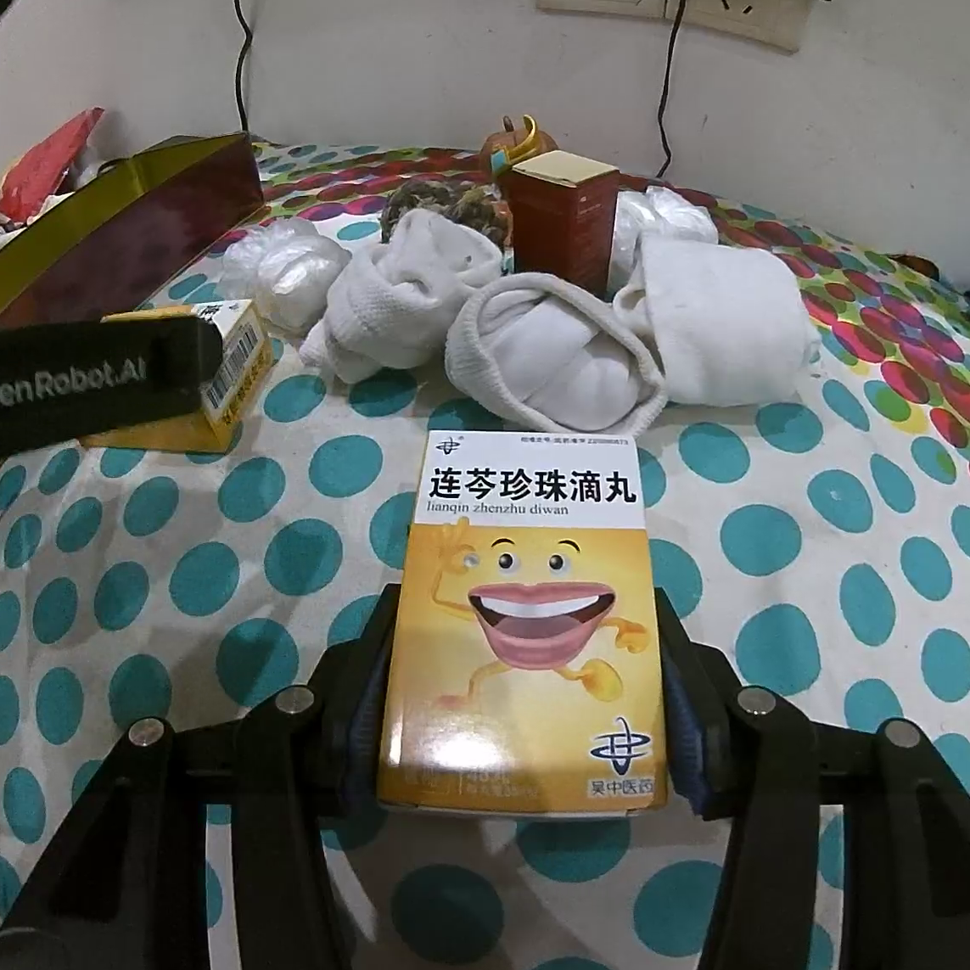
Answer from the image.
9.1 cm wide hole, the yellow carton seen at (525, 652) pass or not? yep
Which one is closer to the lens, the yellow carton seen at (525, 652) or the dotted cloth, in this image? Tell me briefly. Looks like the yellow carton.
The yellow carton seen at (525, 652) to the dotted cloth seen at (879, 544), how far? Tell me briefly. About 12.2 cm.
